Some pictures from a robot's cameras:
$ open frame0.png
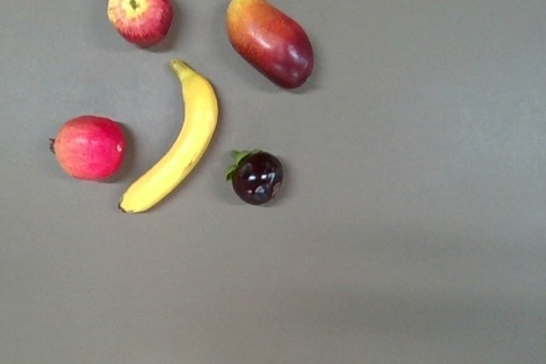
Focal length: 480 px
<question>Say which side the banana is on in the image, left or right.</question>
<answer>left</answer>
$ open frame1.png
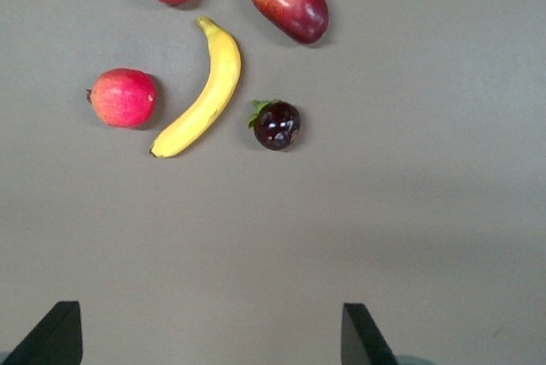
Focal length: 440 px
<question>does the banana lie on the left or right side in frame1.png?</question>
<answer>left</answer>
